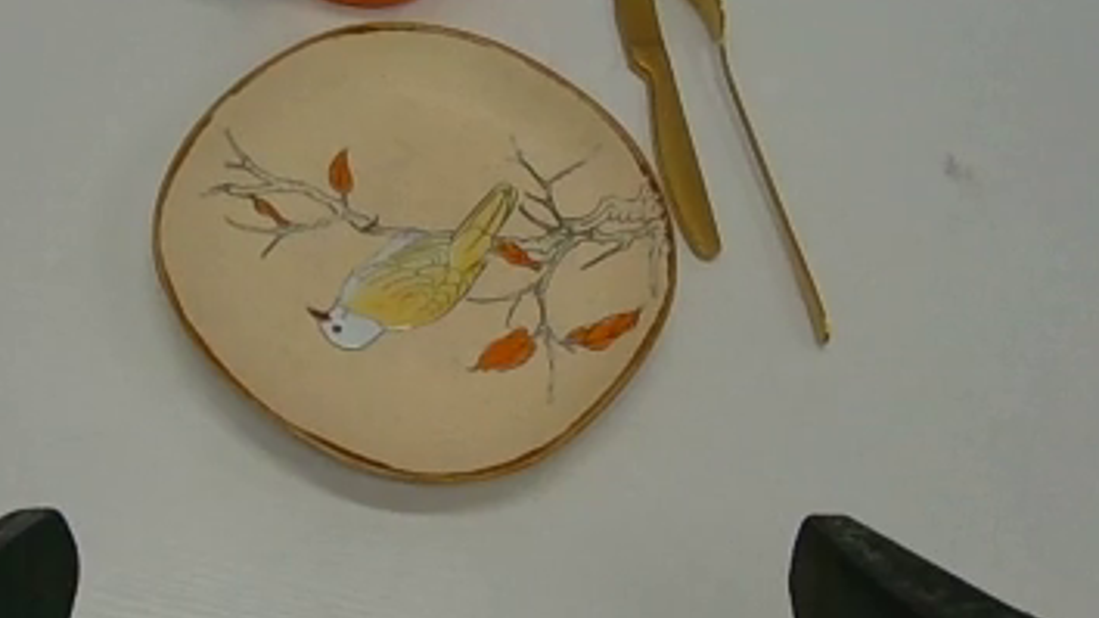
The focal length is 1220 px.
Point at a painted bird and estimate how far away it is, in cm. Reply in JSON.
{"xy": [417, 274], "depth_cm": 48.1}
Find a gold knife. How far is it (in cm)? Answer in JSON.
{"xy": [637, 20], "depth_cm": 55.2}
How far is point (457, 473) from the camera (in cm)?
44.1
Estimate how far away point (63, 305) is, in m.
0.46
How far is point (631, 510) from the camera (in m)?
0.46
